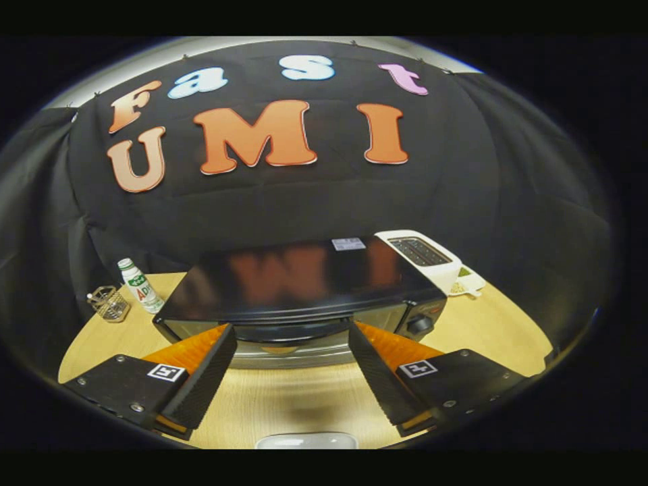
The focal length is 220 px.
Taking depth into account, the spot at pixel (136,279) and the spot at pixel (326,318) are 50.2 cm apart.
The depth of the spot at pixel (136,279) is 39.7 cm.
Between the spot at pixel (274,111) and the spot at pixel (228,376), the one that lies farther from the camera is the spot at pixel (274,111).
